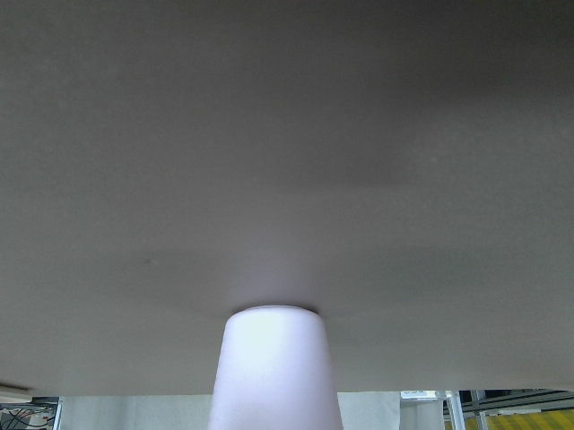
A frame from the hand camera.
> Tell me how much more distant the point at (56, 417) is than the point at (99, 305). A rough figure will do.
97 cm
> From where this photo was taken, how far away is the point at (367, 255)? A rough figure will do.
17 cm
> Can you tell me which is farther away, the point at (484, 141) or the point at (554, 296)?
the point at (554, 296)
